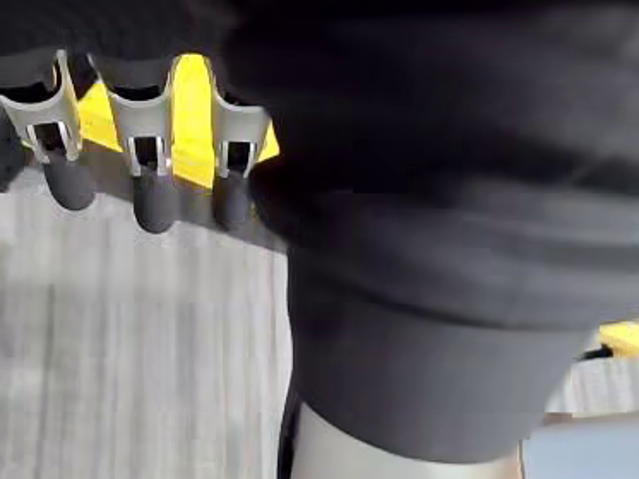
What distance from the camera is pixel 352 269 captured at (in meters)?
0.061

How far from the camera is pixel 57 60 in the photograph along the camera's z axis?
12.0 cm

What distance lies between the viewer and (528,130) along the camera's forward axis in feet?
0.167

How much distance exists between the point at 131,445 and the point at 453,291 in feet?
2.024

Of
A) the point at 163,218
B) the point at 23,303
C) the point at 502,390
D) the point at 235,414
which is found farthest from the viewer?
the point at 235,414

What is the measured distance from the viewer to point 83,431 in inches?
21.14

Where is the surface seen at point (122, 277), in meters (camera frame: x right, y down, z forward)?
(-0.248, 0.048, 0.622)

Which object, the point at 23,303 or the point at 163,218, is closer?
the point at 163,218

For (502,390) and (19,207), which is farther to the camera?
(19,207)

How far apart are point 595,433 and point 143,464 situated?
2.595 ft

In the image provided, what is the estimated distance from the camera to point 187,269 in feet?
2.297

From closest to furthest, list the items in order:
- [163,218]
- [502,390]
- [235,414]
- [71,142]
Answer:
[502,390] → [71,142] → [163,218] → [235,414]

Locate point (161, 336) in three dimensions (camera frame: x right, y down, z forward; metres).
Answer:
(-0.205, 0.126, 0.643)

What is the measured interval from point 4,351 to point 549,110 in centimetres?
58.5

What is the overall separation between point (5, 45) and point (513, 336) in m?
0.090

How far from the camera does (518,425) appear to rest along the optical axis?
73mm

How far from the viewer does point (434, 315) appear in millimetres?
62

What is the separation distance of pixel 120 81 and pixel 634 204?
0.396 ft

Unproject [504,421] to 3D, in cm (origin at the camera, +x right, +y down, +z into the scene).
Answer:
(2.5, 2.5, 7.1)

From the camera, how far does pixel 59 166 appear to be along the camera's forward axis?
163 millimetres

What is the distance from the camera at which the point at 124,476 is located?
55.6 cm

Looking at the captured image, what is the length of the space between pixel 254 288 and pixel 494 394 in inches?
28.64

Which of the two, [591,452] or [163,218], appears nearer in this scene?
[163,218]
